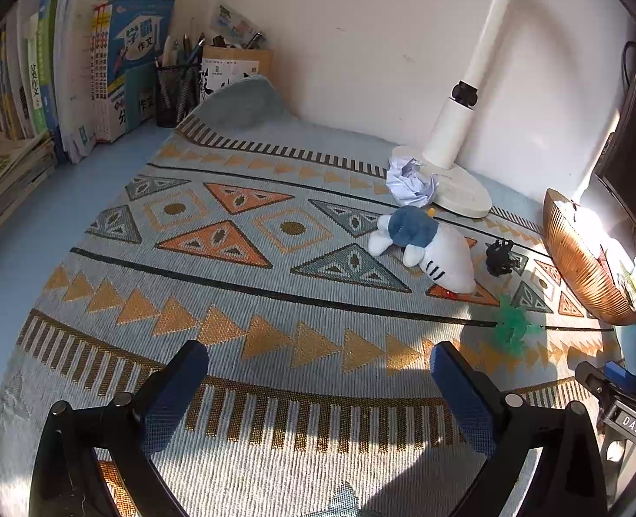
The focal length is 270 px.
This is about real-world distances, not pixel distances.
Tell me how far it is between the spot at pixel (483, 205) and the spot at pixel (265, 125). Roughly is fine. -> approx 0.31 meters
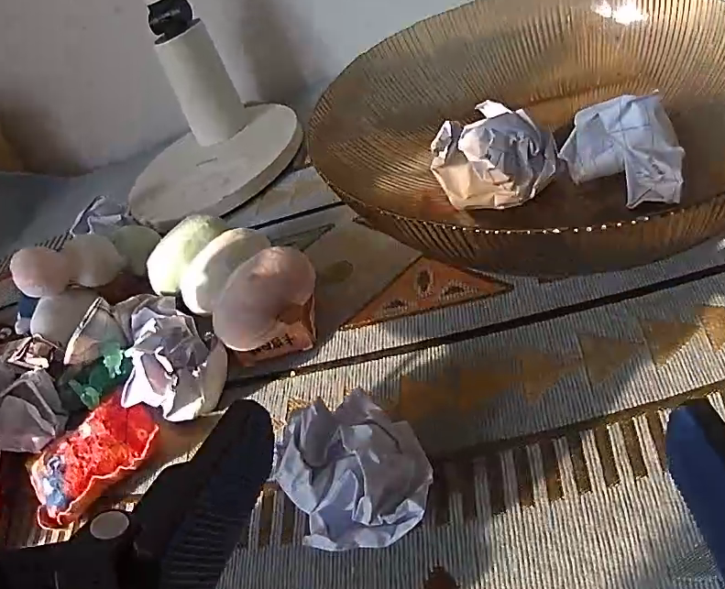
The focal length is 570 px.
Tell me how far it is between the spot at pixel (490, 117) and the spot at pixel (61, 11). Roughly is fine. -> approx 0.44 meters
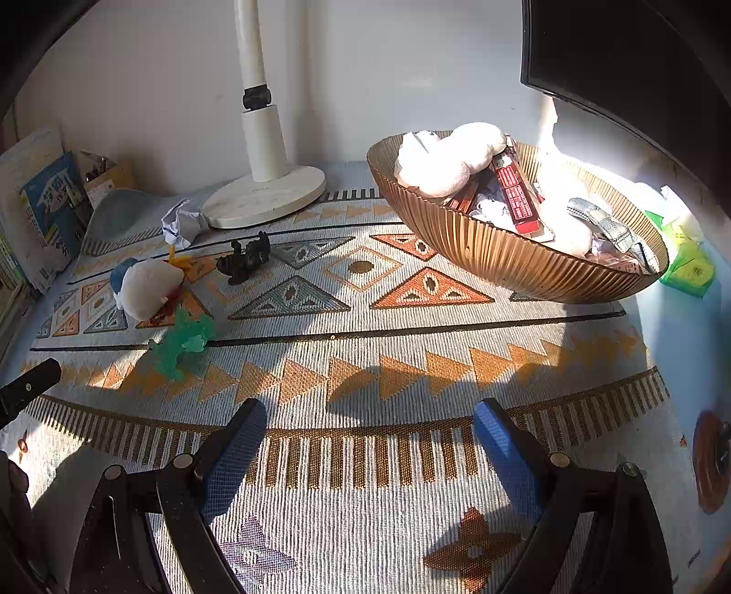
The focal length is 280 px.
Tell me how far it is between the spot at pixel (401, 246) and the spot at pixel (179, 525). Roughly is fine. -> approx 0.23 meters
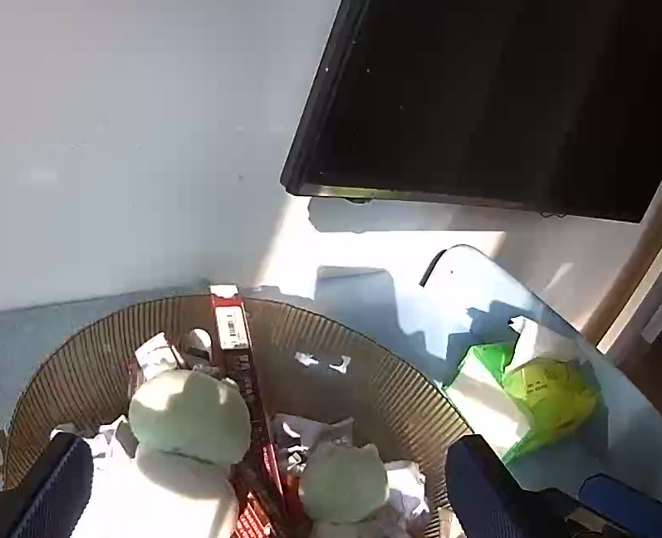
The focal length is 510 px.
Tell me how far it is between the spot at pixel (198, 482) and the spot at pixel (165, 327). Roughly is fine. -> approx 0.13 meters
